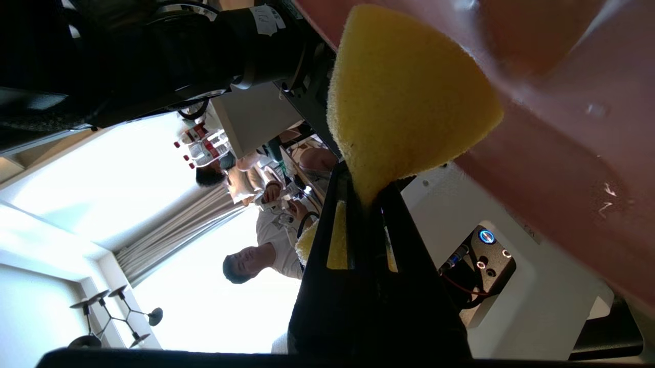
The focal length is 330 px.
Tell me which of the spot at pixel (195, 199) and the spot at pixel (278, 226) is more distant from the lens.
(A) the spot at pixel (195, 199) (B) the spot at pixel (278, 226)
(A) the spot at pixel (195, 199)

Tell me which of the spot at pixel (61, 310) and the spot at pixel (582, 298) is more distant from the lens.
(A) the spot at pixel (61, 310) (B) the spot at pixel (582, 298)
(A) the spot at pixel (61, 310)

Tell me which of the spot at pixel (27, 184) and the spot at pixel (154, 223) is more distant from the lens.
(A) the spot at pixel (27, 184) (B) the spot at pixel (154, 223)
(B) the spot at pixel (154, 223)

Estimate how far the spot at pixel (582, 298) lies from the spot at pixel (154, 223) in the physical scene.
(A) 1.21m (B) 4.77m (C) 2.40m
(B) 4.77m

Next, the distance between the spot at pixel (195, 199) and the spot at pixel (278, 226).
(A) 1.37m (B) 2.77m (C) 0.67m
(B) 2.77m

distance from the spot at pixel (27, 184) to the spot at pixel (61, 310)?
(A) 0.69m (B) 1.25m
(B) 1.25m

